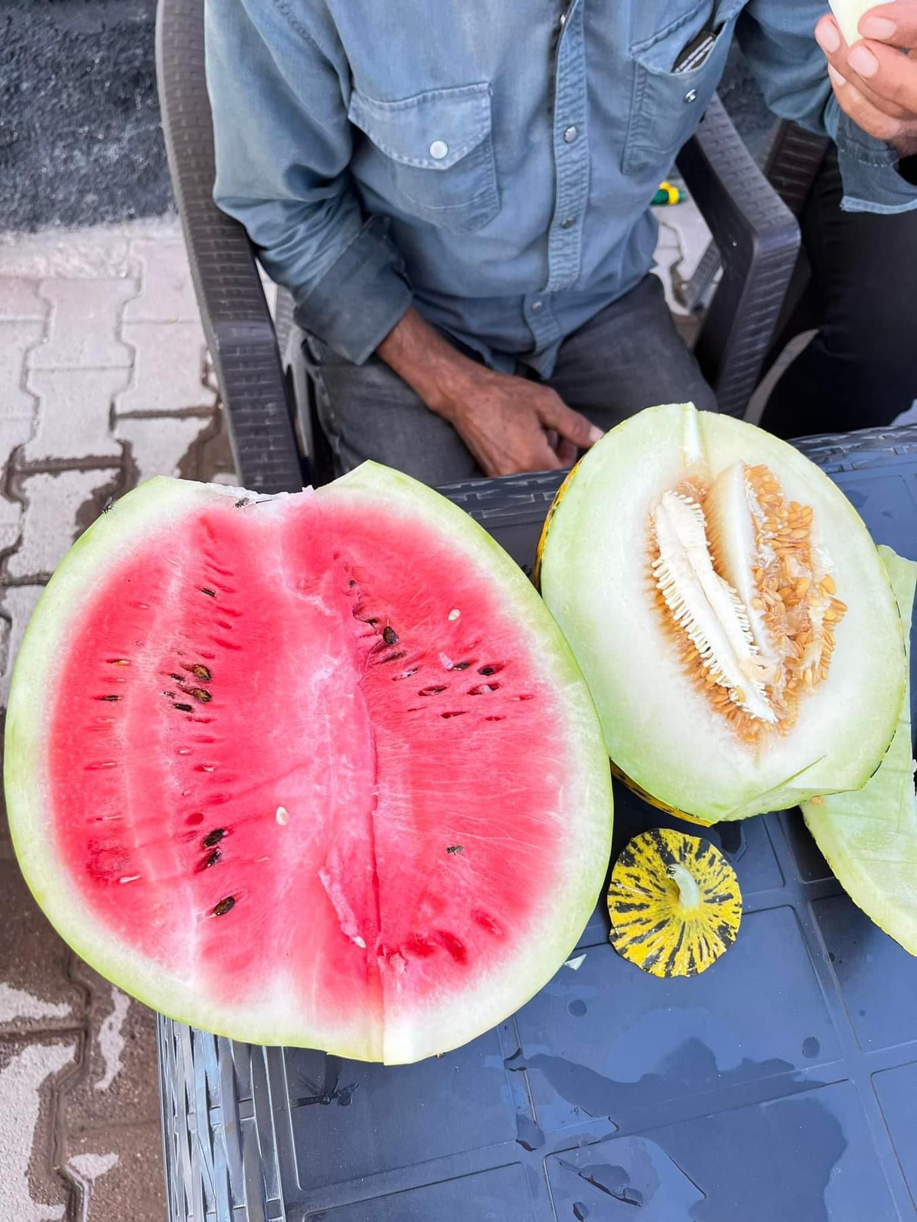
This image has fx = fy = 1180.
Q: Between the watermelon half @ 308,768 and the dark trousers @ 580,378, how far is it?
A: Approximately 51.8 cm.
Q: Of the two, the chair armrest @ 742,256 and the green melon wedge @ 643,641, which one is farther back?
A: The chair armrest.
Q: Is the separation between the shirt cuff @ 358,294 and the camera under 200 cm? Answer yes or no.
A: Yes.
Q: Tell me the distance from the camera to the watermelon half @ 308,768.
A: Approximately 62.0 cm.
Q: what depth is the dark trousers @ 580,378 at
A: Approximately 101.4 cm.
